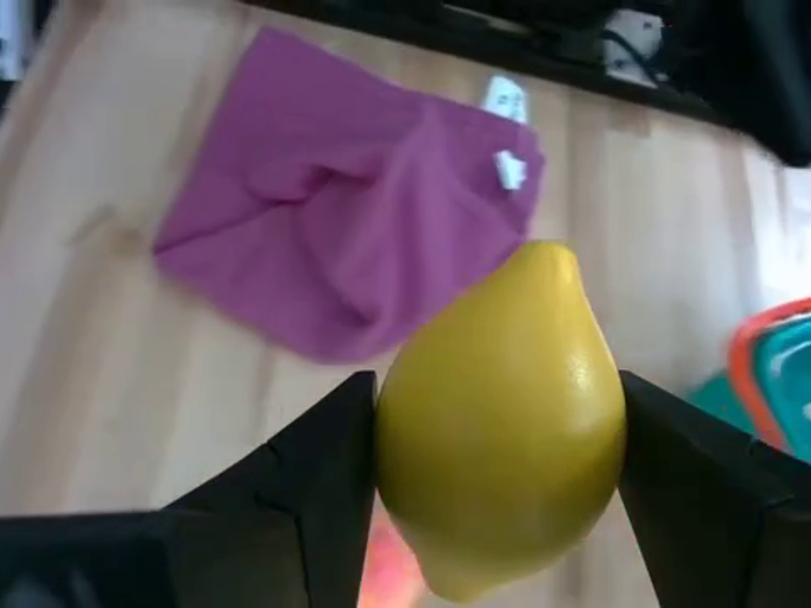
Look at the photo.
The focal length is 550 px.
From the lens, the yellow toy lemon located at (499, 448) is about 0.08 m away.
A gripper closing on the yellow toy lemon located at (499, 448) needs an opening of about 0.04 m.
